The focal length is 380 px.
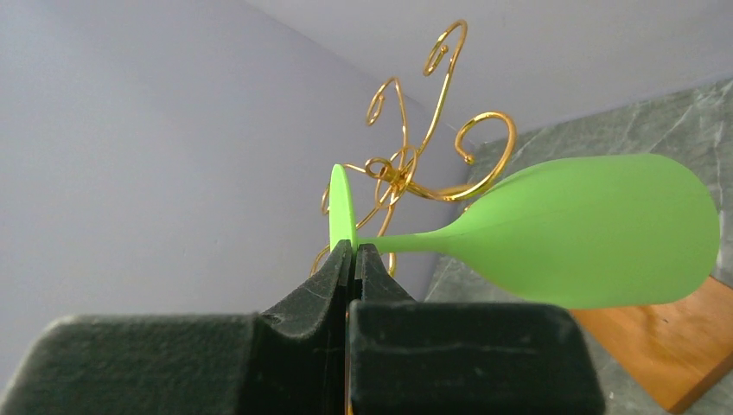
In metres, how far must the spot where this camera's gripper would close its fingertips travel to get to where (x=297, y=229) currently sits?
0.565

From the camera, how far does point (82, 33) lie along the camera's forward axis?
57.6 centimetres

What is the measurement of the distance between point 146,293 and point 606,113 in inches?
30.26

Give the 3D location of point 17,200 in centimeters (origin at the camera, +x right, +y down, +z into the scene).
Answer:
(-51.1, -0.8, 53.4)

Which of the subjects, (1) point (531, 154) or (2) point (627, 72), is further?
(1) point (531, 154)

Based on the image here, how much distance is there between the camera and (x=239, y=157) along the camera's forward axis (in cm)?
66.2

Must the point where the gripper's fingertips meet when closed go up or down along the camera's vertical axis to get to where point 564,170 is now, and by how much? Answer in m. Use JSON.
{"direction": "up", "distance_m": 0.034}

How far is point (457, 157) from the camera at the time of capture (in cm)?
84.1

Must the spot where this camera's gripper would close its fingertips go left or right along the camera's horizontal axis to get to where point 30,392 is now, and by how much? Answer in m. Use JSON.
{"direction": "left", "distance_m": 0.021}

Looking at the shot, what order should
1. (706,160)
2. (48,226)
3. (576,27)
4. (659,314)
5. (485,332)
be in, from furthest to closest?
(48,226)
(576,27)
(706,160)
(659,314)
(485,332)

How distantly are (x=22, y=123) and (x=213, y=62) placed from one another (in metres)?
0.288

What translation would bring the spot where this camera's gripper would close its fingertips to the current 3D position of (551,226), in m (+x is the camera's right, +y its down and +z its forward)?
(0.077, -0.010, 0.001)

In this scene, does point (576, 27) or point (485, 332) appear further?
point (576, 27)

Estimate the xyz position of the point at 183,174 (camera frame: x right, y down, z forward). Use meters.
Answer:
(-0.318, -0.053, 0.626)

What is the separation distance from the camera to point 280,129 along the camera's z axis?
69.1cm

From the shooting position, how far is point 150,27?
0.614m

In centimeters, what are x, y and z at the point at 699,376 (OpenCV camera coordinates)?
(28.2, 14.7, 32.1)

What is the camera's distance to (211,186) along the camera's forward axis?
0.642 metres

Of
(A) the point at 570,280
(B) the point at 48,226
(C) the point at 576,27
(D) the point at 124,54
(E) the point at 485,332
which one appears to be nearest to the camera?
(E) the point at 485,332

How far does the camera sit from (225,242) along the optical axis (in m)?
0.648

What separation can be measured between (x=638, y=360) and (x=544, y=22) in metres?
0.401

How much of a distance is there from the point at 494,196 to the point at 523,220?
19 mm

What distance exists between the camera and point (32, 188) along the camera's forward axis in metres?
0.541

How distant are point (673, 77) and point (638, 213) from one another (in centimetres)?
44.7

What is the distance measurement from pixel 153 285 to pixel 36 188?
216 mm

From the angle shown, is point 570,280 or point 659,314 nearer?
point 570,280

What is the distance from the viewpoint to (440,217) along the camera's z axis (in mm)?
819
